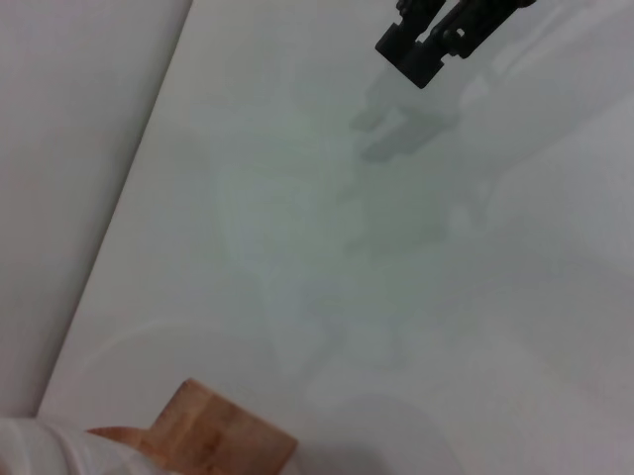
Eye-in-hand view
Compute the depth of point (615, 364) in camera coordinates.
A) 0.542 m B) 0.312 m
B
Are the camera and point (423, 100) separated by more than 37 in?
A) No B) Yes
A
